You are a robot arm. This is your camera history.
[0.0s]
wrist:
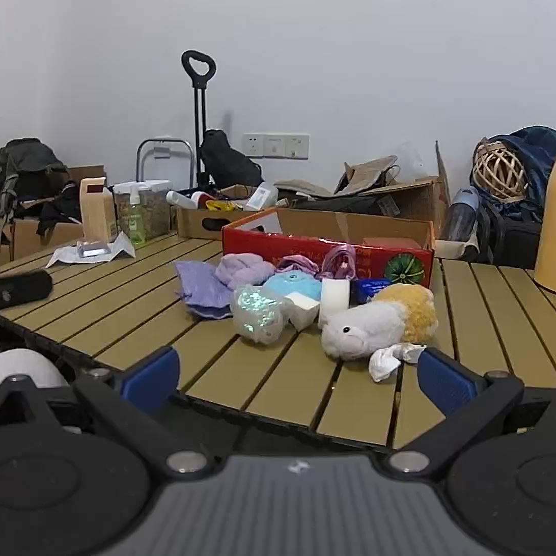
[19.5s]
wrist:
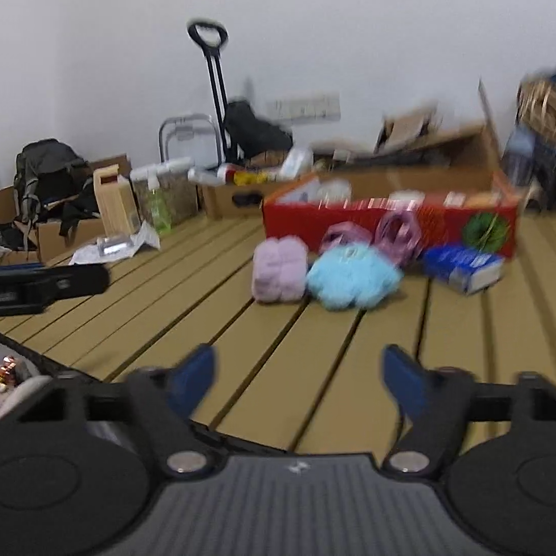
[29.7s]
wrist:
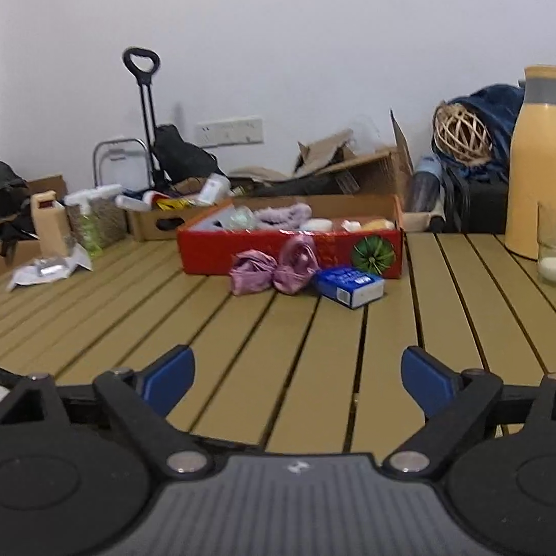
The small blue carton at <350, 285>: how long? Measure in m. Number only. 0.084
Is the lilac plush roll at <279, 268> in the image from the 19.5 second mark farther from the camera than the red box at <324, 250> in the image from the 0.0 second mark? no
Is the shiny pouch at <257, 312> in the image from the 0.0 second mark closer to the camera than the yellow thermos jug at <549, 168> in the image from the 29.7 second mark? yes
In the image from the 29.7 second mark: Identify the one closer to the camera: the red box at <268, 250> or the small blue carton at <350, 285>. small blue carton
